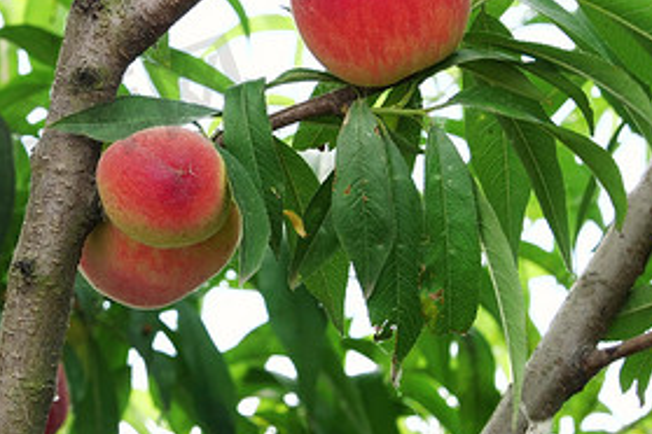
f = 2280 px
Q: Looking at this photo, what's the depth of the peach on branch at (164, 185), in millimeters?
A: 927 millimeters.
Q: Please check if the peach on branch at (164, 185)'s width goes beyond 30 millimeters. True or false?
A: True.
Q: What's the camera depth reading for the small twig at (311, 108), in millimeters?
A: 974 millimeters.
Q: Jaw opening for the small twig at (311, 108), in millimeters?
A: 8 millimeters.
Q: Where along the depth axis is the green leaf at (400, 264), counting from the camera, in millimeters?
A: 917 millimeters.
